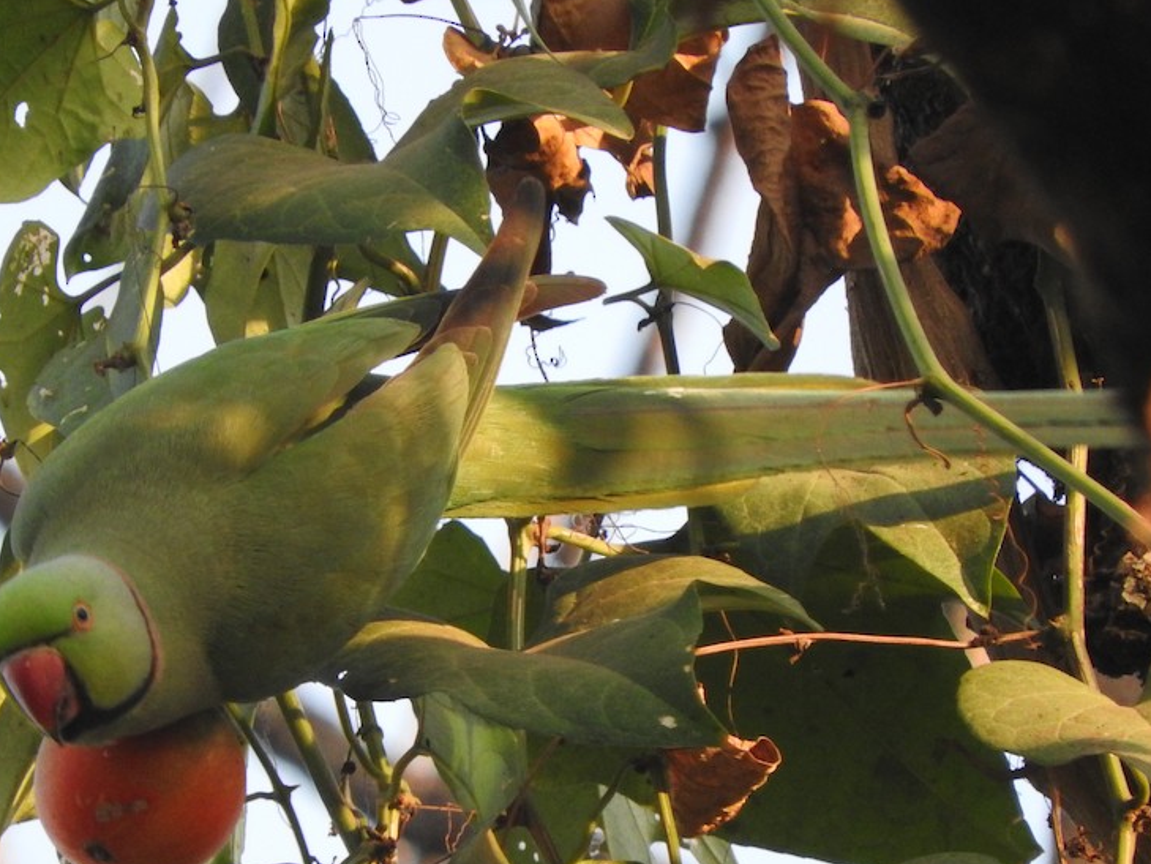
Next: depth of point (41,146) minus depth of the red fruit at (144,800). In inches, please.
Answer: 4.1
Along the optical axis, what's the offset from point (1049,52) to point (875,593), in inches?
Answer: 10.6
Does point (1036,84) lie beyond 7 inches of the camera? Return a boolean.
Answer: True
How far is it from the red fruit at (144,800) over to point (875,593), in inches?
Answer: 7.0
